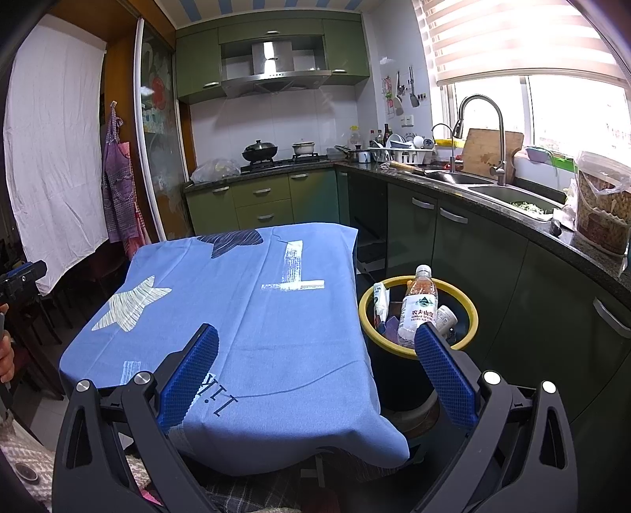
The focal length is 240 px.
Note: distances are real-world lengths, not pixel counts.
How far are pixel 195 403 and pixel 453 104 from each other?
1.915 m

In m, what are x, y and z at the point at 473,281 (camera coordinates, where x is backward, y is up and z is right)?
(-0.658, -0.063, 0.511)

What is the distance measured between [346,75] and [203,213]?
1.729 m

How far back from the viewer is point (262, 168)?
1918 millimetres

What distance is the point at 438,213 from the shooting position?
2.555ft

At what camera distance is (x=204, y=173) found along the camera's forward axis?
70.29 inches

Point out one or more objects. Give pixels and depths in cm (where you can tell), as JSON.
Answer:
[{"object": "water bottle", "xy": [419, 306]}, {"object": "blue tablecloth", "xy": [252, 316], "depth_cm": 37.7}]

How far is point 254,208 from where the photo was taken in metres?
1.896

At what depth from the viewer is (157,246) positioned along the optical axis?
68.3cm

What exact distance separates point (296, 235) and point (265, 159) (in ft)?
5.484

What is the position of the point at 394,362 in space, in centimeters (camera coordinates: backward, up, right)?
(-37.5, -17.3, 13.8)

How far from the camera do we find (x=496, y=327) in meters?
0.563

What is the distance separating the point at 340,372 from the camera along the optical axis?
0.266 metres

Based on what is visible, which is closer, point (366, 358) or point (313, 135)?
point (366, 358)

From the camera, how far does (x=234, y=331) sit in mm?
347

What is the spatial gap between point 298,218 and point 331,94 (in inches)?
53.86

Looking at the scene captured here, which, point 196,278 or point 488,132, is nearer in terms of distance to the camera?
point 196,278

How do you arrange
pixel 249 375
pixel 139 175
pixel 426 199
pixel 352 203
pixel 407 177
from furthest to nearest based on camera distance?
pixel 352 203 → pixel 139 175 → pixel 407 177 → pixel 426 199 → pixel 249 375
